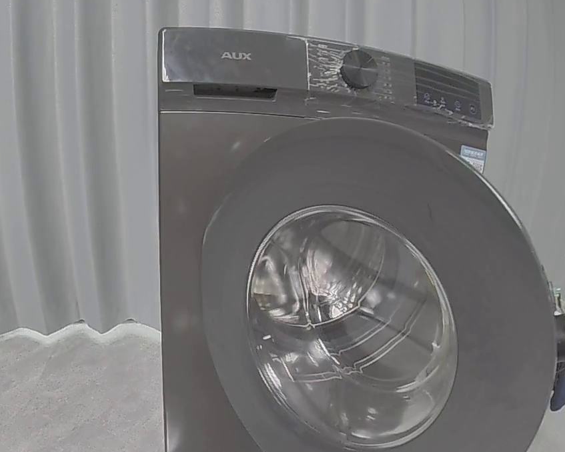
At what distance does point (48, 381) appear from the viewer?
785 millimetres

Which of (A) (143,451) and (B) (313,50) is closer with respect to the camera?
(B) (313,50)

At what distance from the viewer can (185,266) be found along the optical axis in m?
0.54

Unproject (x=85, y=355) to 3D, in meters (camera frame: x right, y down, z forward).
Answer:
(-0.626, 0.412, 0.943)

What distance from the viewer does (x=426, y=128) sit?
1.949 ft

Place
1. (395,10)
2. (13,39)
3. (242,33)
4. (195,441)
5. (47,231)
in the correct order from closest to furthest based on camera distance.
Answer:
(242,33)
(195,441)
(13,39)
(47,231)
(395,10)

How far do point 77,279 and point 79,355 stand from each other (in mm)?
255

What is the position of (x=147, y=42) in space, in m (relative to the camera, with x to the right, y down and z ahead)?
(-0.345, -0.532, 0.888)

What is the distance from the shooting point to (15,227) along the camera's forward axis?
858mm

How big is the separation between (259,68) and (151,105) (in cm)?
55.2

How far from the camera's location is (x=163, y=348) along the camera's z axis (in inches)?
22.11

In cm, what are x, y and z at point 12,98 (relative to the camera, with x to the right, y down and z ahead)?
(-72.3, -40.2, 77.4)

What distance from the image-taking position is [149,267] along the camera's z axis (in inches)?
40.02

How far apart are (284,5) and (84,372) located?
1257 mm

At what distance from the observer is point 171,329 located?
55.5 cm

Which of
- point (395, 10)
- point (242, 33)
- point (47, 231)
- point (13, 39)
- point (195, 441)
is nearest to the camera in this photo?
point (242, 33)

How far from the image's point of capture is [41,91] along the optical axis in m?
0.82

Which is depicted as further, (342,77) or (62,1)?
(62,1)

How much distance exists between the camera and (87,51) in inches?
32.70

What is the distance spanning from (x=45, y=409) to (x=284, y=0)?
1.34 meters

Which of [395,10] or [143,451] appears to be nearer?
[143,451]

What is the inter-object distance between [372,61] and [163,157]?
13.72 inches

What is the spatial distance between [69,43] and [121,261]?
678mm
